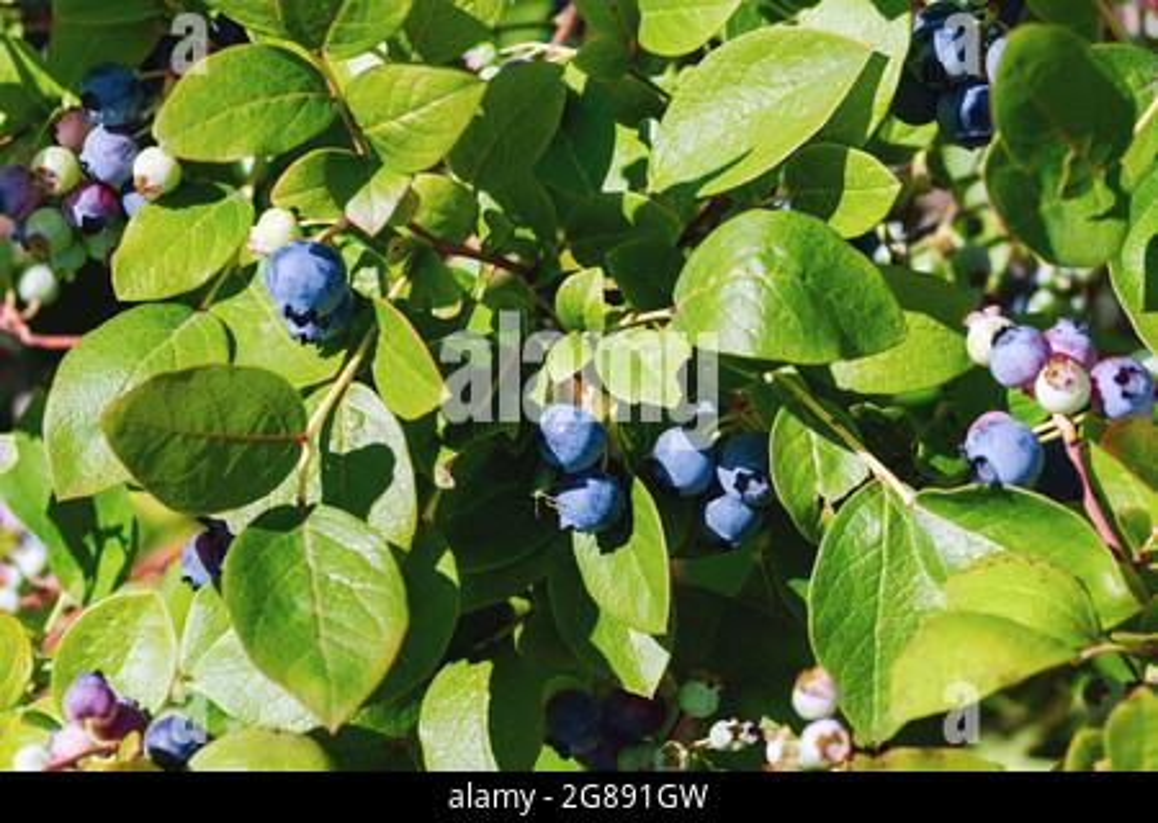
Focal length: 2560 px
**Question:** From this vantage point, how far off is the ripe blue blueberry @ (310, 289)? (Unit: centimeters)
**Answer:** 39.7 cm

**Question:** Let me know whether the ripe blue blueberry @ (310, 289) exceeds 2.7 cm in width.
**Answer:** no

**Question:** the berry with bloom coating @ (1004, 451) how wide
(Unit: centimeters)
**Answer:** 1.3 cm

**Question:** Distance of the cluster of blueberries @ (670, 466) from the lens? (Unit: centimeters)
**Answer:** 41.9 cm

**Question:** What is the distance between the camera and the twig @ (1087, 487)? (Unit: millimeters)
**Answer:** 402 mm

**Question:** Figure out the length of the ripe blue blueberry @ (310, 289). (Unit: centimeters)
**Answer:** 1.6 cm

